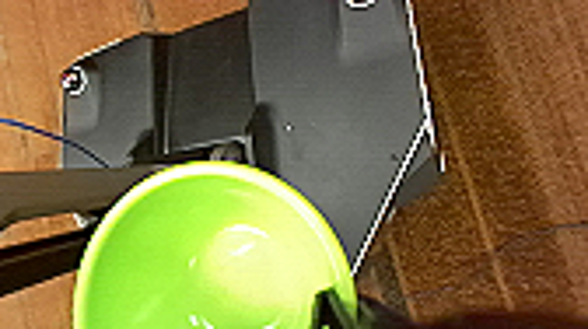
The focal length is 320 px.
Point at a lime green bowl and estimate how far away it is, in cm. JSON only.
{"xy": [215, 253], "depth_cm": 17.9}
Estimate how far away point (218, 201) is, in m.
0.18
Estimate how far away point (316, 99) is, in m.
0.44
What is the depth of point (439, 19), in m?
0.65
